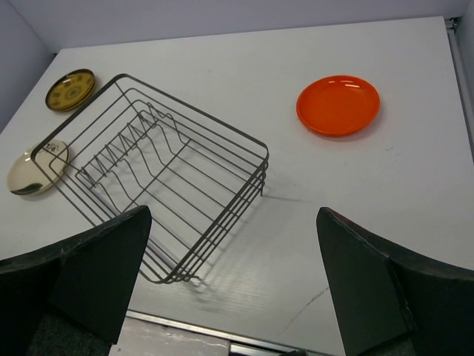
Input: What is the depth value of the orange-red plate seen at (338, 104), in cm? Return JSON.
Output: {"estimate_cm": 57.4}
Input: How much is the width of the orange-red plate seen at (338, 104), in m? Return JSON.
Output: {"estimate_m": 0.156}
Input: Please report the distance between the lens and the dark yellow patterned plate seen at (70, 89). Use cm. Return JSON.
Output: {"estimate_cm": 80.8}
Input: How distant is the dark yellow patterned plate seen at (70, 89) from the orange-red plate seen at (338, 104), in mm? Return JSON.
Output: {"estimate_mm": 720}
